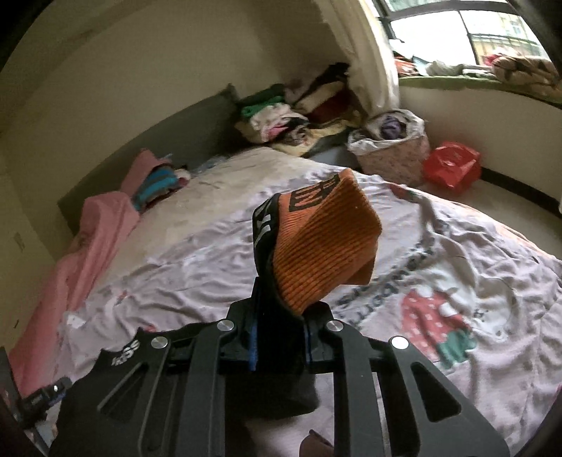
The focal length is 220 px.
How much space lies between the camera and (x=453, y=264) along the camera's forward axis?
0.213 meters

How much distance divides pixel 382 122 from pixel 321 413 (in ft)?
5.002

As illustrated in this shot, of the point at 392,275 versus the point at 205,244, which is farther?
the point at 205,244

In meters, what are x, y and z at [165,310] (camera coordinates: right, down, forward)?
(-0.232, 0.163, 0.375)

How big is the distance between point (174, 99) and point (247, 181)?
157.8 centimetres

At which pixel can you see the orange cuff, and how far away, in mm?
(326, 246), 82 mm

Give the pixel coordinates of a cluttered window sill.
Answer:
(474, 73)

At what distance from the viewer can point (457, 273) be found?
0.204 m

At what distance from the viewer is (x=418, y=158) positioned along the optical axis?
1.065 meters

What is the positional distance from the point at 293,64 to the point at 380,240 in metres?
2.455

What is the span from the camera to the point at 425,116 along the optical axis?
1107 millimetres

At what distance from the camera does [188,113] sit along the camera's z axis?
162.6 cm

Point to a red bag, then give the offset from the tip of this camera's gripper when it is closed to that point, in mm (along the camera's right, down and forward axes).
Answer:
(453, 167), offset (981, -396, 754)

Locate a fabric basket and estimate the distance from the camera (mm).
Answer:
(390,147), 1102 mm

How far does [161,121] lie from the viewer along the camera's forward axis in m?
1.620

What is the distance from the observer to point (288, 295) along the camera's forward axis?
0.268 ft

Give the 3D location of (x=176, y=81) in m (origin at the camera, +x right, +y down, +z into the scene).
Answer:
(-1.025, -1.489, 1.579)

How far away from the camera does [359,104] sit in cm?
140.9

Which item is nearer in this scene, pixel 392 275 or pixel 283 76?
pixel 392 275

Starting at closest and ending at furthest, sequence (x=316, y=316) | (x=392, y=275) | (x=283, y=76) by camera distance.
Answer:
(x=316, y=316) < (x=392, y=275) < (x=283, y=76)

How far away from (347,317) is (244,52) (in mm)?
2518
